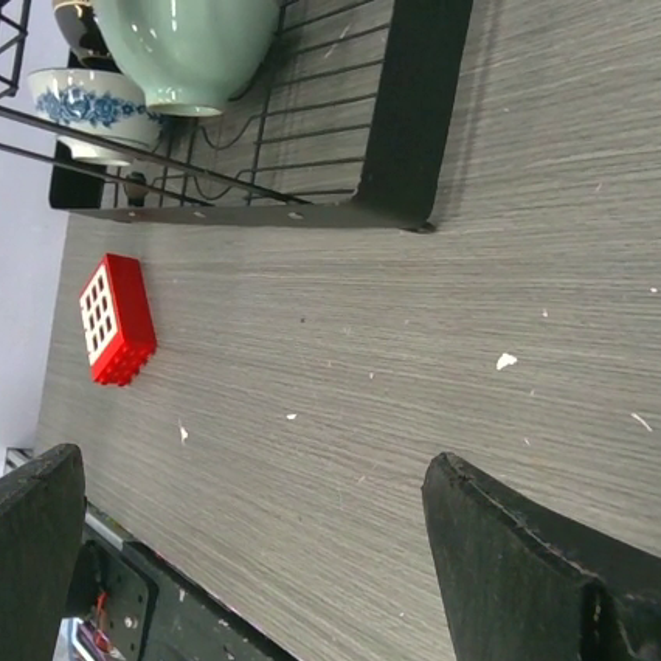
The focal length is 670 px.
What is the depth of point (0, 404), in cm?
82.9
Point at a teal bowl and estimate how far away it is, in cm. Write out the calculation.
Location: (190, 45)
Edges: (114, 58), (263, 58)
Apparent span = 263 - 114 = 149 px
True span ≈ 9.3 cm
Depth = focal length * true span / apparent span = 670 * 9.3 / 149 = 41.8 cm
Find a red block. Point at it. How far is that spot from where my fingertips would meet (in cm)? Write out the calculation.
Where the fingertips would meet: pixel (253, 462), depth ≈ 14.9 cm
Red block: pixel (117, 326), depth ≈ 55.5 cm
Forward = object depth - fingertip depth = 55.5 - 14.9 = 40.6 cm
Right of the fingertips ≈ -12.0 cm
Down from the fingertips ≈ -6.3 cm
Total distance = sqrt(forward^2 + right^2 + down^2) = sqrt(40.6^2 + (-12.0)^2 + (-6.3)^2) = 42.8 cm
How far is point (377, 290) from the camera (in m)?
0.37
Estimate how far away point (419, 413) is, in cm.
33.9
